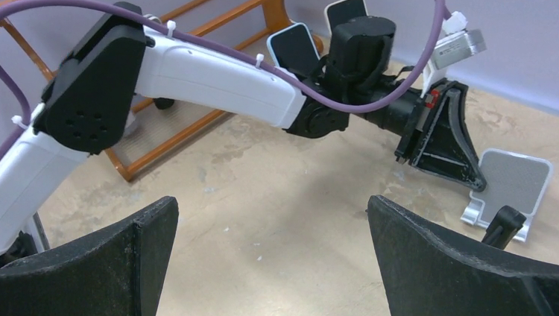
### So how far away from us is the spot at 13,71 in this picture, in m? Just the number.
0.569

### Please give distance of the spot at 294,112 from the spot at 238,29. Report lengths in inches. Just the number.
20.0

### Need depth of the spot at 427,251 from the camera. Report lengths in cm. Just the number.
9.1

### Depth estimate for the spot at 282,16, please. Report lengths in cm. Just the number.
75.4

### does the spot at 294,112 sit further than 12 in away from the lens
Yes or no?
Yes.

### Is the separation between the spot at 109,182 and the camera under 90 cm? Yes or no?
Yes.

